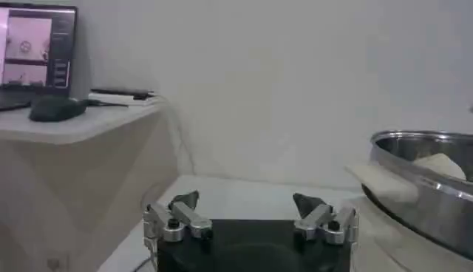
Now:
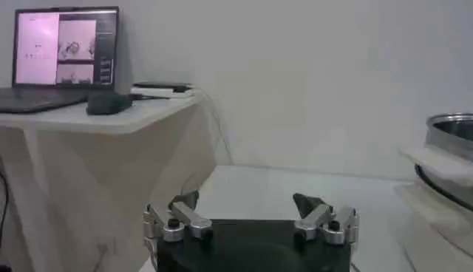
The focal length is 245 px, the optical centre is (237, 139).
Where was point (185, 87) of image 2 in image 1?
[147, 94]
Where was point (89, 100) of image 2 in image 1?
[33, 105]
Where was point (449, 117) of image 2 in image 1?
[391, 134]
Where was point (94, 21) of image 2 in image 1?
[49, 20]
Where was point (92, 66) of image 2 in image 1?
[45, 67]
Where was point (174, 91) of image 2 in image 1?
[135, 98]
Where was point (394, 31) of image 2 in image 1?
[349, 49]
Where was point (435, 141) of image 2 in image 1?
[377, 158]
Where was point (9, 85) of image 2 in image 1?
out of view
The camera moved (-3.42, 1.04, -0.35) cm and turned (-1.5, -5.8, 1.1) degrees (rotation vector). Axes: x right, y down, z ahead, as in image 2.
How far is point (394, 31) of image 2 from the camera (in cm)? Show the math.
In image 1: (349, 49)
Lens distortion: small
With the camera's turn undone = (349, 49) rotated by (1.5, 5.8, -1.1) degrees = (380, 34)
Shift in x = 380 - 394 = -14 px
Pixels from centre = 380 - 237 = 143 px
Depth = (focal length * move right - pixels from centre * move ahead) / shift = (245 * (-3.42) - 143 * (-0.35)) / (-14) = (-837.9 - (-50.05)) / (-14) = -787.85 / (-14) = 56.3 cm
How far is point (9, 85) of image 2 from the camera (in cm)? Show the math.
In image 1: out of view, so can't triangulate
Depth by eye ≈ 86.9 cm
